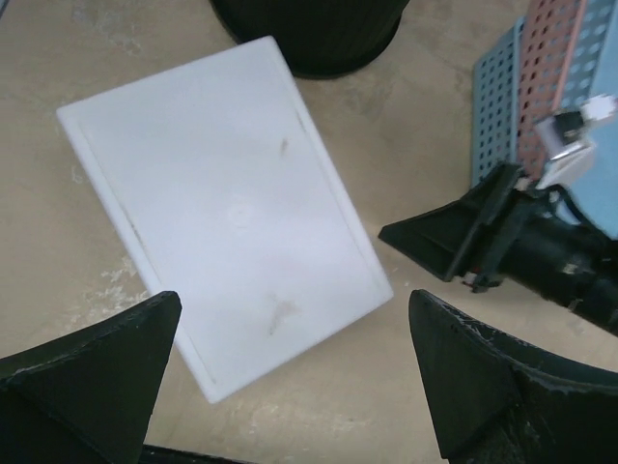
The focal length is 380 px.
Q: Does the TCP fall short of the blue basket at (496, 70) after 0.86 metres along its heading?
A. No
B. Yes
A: A.
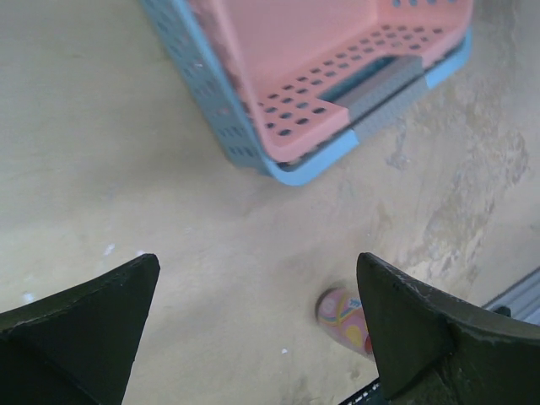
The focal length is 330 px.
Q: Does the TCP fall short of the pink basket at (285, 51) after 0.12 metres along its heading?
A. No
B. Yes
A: B.
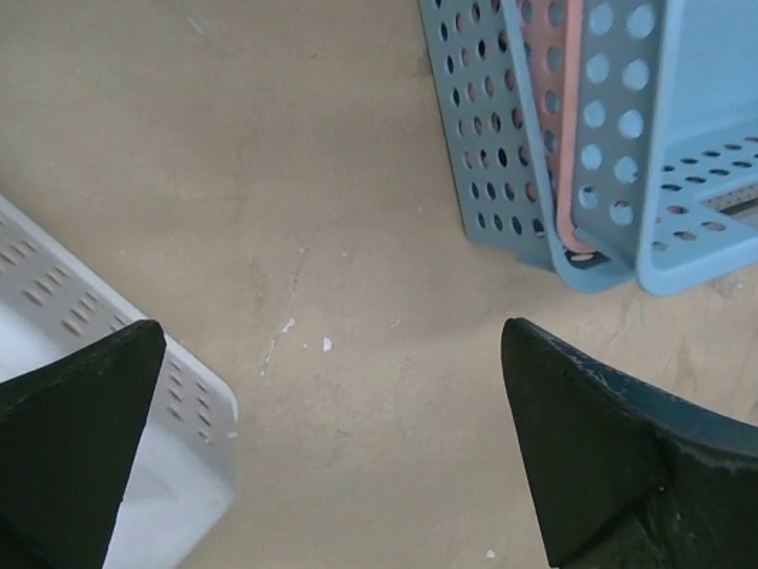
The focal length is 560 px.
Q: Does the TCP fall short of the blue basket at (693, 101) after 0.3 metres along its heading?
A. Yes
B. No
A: B.
